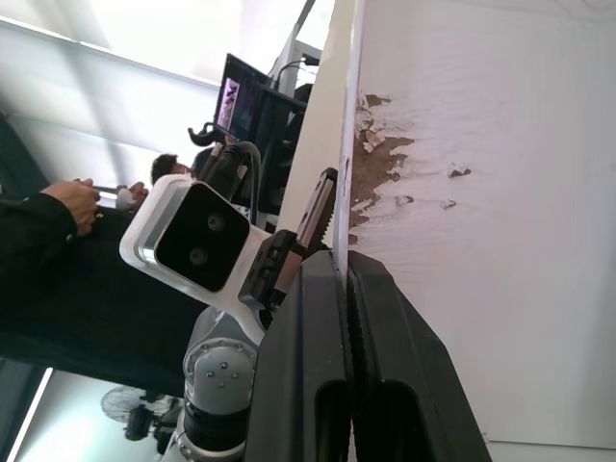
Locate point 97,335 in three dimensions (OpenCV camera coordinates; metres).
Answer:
(-0.488, 0.250, 0.897)

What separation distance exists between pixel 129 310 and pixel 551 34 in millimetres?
979

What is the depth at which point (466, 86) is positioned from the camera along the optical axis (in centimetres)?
14.2

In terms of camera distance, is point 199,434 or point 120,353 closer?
point 199,434

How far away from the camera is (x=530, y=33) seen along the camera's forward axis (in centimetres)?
14.9

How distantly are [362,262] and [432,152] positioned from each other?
7.2 cm

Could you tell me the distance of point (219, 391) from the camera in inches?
10.06

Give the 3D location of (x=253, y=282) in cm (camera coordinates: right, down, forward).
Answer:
(-2.2, 2.3, 16.8)

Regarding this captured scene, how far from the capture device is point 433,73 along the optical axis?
0.142 m

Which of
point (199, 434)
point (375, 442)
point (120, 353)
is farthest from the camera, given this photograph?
point (120, 353)

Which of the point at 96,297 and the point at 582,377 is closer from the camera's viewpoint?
the point at 582,377

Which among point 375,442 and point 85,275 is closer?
point 375,442

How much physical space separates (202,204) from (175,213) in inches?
0.50

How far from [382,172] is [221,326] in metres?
0.164

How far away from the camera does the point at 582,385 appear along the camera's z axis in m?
0.128

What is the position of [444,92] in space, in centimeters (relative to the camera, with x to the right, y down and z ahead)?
(5.3, -5.2, 14.1)

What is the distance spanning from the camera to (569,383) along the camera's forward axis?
0.127 m

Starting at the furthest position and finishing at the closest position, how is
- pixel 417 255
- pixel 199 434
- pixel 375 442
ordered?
1. pixel 199 434
2. pixel 417 255
3. pixel 375 442

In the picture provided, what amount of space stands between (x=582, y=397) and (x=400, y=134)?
0.361 ft

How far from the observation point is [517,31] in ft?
0.489

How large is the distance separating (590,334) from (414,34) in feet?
0.416

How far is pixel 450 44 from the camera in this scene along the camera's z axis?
0.146m

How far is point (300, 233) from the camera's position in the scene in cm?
17.8
